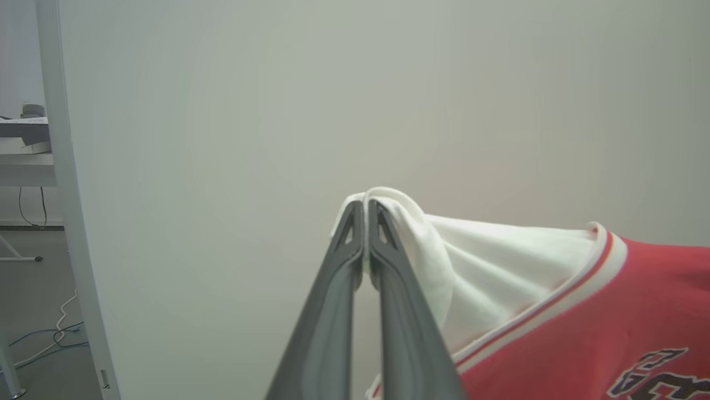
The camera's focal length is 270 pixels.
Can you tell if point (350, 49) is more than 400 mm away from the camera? no
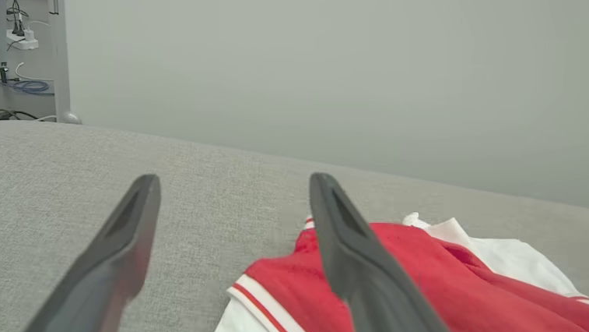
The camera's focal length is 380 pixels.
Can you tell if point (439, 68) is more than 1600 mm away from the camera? no
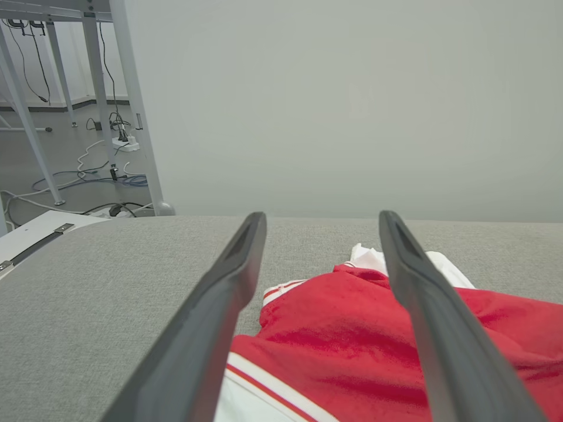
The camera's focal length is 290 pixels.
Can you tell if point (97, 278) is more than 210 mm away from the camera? yes
